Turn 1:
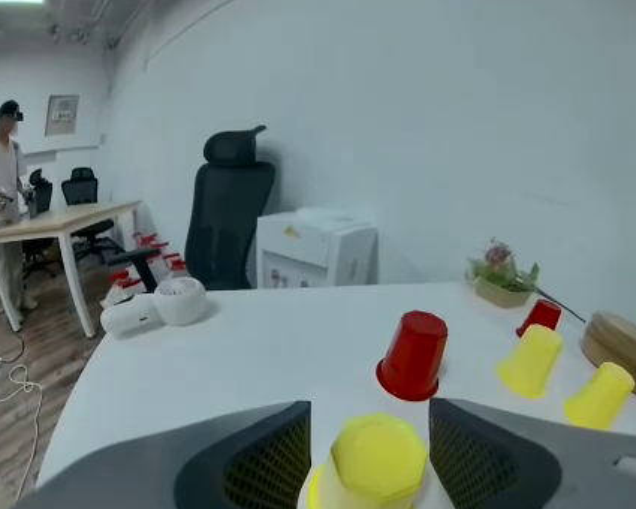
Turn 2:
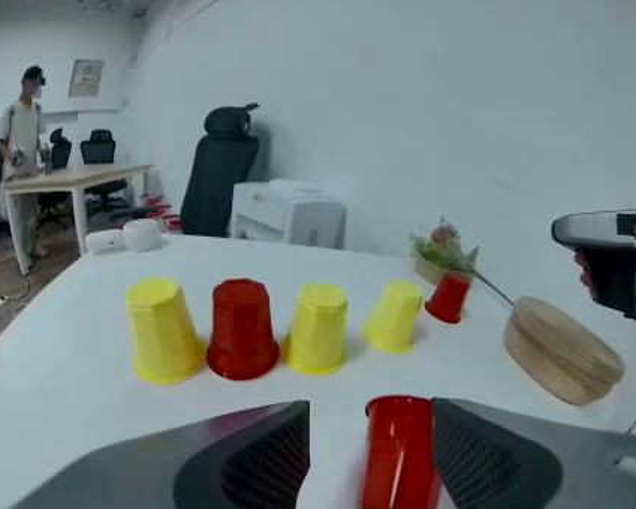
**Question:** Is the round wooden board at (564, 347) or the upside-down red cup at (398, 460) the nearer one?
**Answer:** The upside-down red cup is closest.

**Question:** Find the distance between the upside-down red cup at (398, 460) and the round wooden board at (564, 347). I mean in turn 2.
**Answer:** I get 11.9 inches.

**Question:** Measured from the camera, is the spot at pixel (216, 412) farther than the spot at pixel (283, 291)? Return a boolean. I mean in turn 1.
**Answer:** false

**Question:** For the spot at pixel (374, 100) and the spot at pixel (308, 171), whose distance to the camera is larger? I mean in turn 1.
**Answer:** The farther one is the spot at pixel (308, 171).

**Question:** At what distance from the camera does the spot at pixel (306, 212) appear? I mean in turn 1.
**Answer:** Looks like 29.4 inches.

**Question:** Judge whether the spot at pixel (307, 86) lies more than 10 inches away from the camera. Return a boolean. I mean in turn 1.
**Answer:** true

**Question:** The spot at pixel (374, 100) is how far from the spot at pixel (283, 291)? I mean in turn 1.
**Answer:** Around 30.0 inches.

